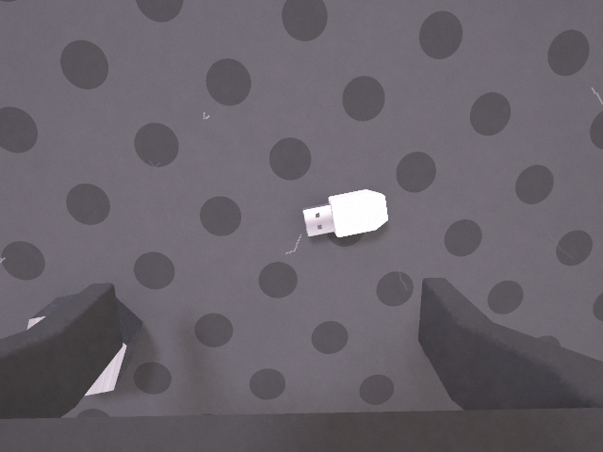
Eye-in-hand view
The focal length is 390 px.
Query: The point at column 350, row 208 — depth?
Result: 16.1 cm
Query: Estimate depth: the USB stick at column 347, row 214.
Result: 16.2 cm
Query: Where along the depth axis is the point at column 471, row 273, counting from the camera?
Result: 18.4 cm
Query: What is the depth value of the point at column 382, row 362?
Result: 19.3 cm
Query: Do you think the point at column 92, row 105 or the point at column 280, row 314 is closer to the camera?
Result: the point at column 92, row 105
